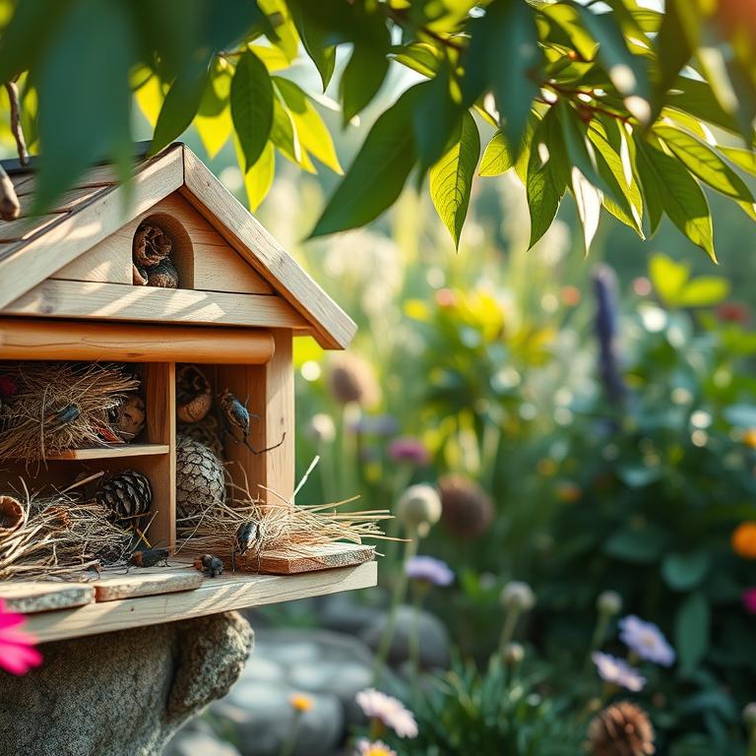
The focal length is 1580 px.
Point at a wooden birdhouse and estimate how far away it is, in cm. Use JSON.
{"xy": [7, 351], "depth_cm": 78.9}
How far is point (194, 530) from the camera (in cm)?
92.0
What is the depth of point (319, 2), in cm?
60.4
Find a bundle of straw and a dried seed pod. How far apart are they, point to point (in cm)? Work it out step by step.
Bundle of straw: pixel (46, 543), depth: about 82.6 cm
Dried seed pod: pixel (197, 478), depth: about 93.2 cm
Gap in the image plane: about 7.6 cm
Depth gap = 93.2 - 82.6 = 10.6 cm
Distance = sqrt(gap in the image plane^2 + depth gap^2) = sqrt(7.6^2 + 10.6^2) = 13.0 cm
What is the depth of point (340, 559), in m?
0.883
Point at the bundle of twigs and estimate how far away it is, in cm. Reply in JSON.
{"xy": [281, 526], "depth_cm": 90.3}
